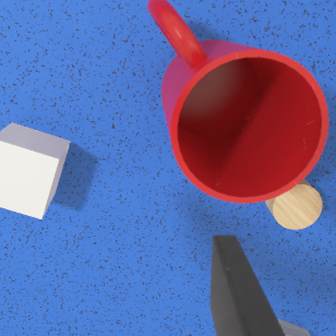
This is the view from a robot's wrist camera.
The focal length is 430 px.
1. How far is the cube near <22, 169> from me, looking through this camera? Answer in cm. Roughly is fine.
Maybe 26cm.
